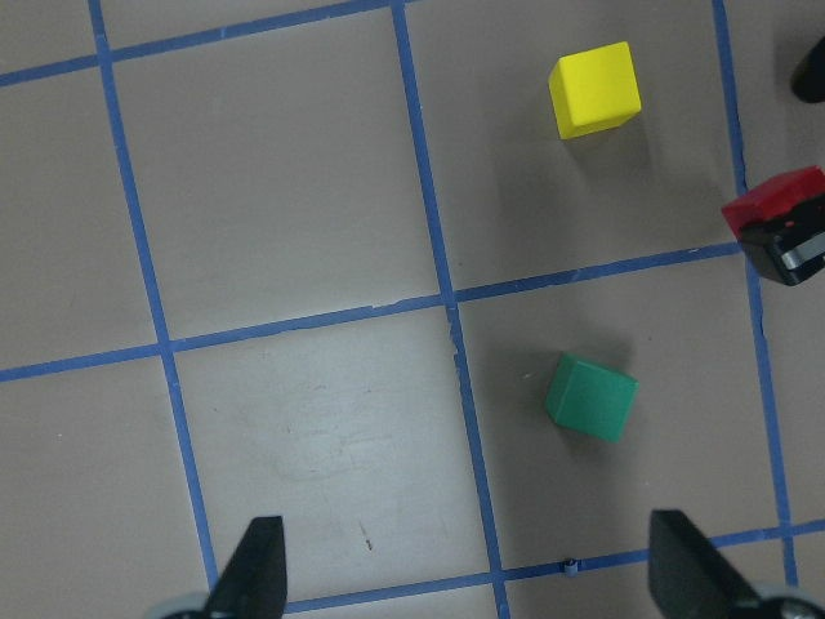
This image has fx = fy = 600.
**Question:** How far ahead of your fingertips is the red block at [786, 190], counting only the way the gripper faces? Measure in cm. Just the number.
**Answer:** 24.2

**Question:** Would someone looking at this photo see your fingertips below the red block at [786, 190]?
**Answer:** yes

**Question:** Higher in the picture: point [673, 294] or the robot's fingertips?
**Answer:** point [673, 294]

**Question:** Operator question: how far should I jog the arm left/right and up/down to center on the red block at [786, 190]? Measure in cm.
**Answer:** right by 22.6, up by 11.0

